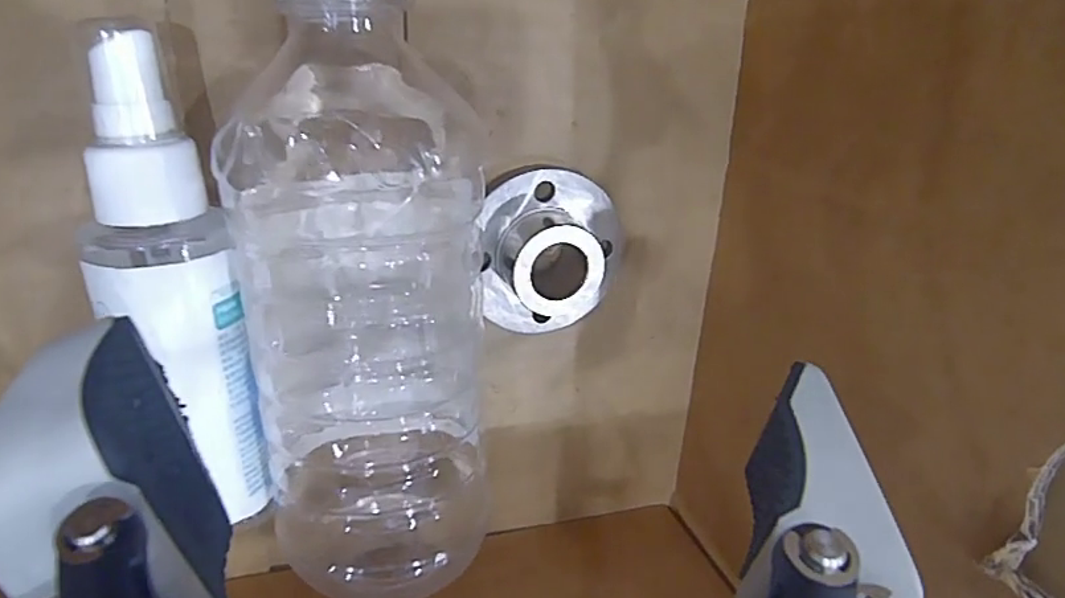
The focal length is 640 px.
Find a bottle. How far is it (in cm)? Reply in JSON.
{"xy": [152, 253], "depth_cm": 15.6}
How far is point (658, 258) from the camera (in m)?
0.223
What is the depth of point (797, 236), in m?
0.191
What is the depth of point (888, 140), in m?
0.159
